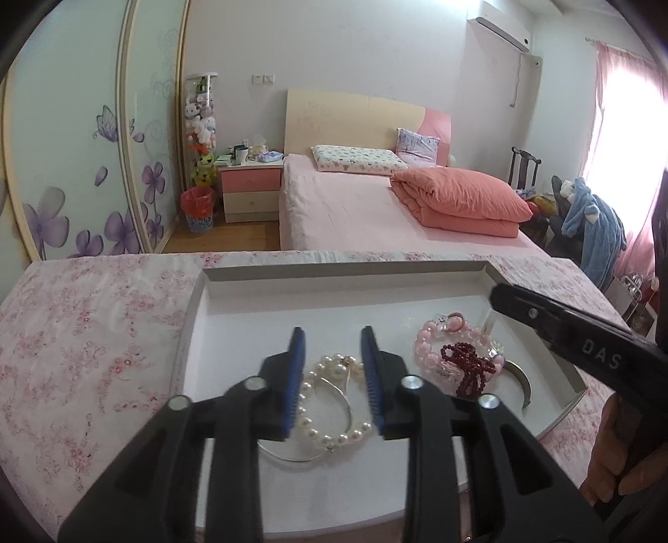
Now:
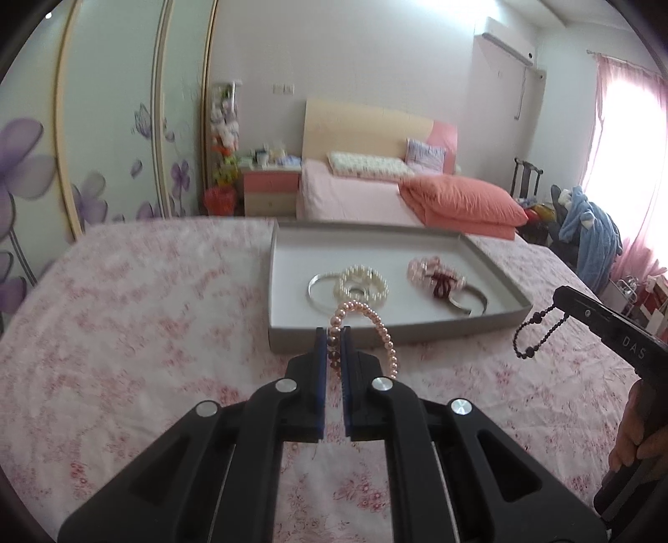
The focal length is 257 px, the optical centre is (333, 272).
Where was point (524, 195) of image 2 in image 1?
[522, 186]
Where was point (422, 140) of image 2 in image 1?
[413, 129]
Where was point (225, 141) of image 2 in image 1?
[201, 138]
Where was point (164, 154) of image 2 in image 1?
[132, 158]
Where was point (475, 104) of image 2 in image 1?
[469, 91]
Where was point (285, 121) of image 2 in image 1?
[265, 114]
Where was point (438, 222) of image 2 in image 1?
[436, 220]
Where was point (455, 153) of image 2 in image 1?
[449, 142]
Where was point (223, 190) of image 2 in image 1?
[201, 191]
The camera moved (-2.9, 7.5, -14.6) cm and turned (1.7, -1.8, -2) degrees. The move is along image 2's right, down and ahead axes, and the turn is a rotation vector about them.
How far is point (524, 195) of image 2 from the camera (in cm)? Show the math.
In image 1: (522, 186)
Lens distortion: too large to triangulate
Depth by eye ≈ 207.5 cm
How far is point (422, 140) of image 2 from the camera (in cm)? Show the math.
In image 1: (413, 129)
Lens distortion: too large to triangulate
Depth by eye ≈ 207.5 cm
